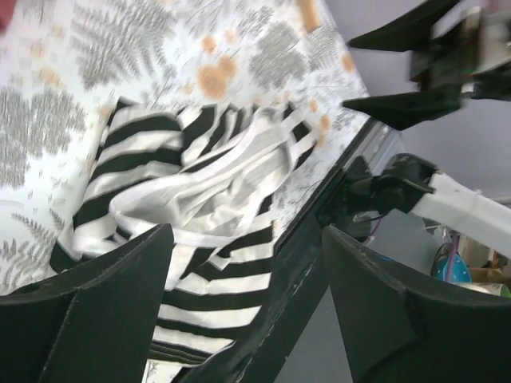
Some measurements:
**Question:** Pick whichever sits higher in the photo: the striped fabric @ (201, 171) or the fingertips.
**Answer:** the striped fabric @ (201, 171)

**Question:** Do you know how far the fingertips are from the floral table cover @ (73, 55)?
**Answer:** ~11.5 inches

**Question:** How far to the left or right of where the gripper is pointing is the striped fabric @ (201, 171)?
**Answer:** left 1.8 inches

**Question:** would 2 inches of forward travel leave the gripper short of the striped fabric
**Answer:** yes

